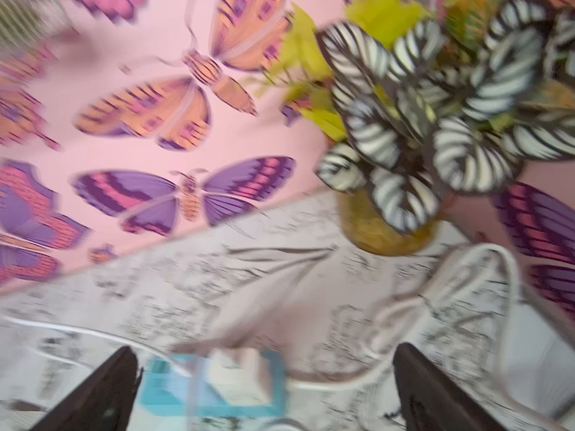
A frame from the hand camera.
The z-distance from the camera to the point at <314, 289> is 38.6 cm.
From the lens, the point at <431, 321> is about 32.9 cm away.
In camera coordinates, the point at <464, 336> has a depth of 31.5 cm.
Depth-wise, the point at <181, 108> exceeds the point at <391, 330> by 9.5 cm.
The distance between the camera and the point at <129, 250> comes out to 53.4 cm.
